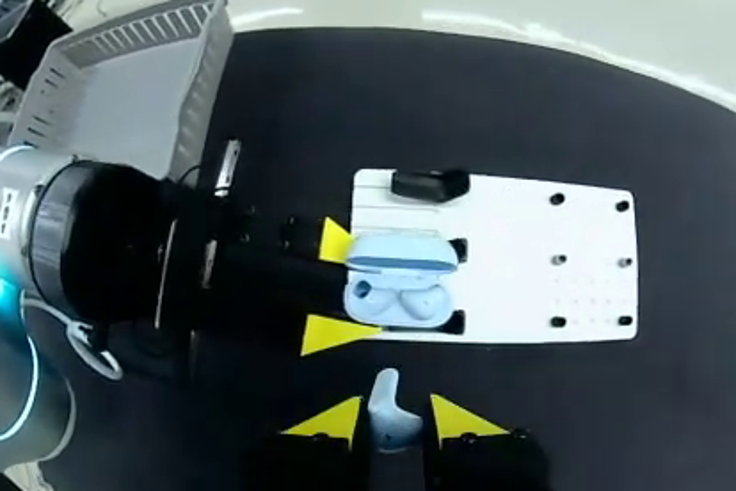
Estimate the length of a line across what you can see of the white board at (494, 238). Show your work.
Real size ≈ 15.6 cm
Opposite edges: (491, 342), (497, 178)
Size in the image = √((497 - 491)² + (342 - 178)²) = 164 px
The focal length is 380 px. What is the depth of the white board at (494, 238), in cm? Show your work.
Distance = focal length · real size / size in the image = 380 · 15.6 / 164 = 36.1 cm
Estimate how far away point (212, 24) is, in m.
0.296
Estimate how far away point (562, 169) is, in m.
0.364
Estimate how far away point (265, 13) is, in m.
0.370
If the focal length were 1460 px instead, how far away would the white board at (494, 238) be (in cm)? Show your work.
Distance = focal length · real size / size in the image = 1460 · 15.6 / 164 = 138.9 cm
